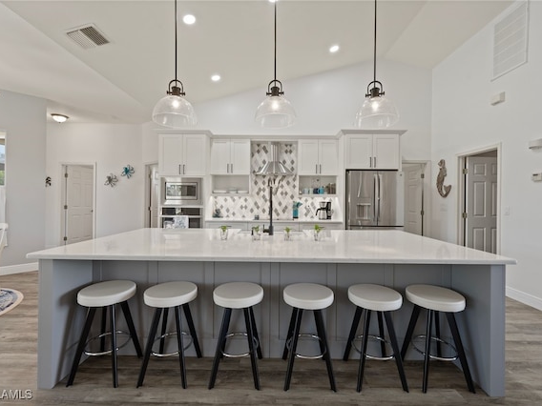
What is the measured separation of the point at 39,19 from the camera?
282 centimetres

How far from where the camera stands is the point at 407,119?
5384 mm

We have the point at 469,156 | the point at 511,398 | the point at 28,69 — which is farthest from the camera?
the point at 469,156

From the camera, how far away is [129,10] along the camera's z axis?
2.88 m

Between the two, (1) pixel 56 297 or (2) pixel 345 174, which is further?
(2) pixel 345 174

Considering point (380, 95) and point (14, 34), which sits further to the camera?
point (14, 34)

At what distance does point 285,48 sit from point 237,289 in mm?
3854

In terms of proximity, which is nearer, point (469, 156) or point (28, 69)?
point (28, 69)

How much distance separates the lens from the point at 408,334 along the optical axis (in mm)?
1981

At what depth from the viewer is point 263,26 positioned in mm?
3541

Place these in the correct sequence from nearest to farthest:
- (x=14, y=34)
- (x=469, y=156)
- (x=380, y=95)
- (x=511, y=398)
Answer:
(x=511, y=398) → (x=380, y=95) → (x=14, y=34) → (x=469, y=156)

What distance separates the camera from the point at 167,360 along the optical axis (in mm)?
2071

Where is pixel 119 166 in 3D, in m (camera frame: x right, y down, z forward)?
(-3.40, -0.83, 6.21)

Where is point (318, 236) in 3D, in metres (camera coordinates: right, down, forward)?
(0.42, 0.30, 2.43)

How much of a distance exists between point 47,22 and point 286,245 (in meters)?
3.37

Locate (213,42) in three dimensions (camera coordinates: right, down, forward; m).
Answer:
(-0.77, -2.15, 3.68)

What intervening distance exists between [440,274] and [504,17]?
3866mm

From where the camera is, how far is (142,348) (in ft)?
7.04

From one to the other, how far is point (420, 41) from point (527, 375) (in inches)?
192

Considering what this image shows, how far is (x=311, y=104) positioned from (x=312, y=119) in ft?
0.99

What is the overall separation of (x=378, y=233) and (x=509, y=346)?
1.38 metres

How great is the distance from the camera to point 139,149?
621 centimetres

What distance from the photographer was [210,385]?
5.76 ft
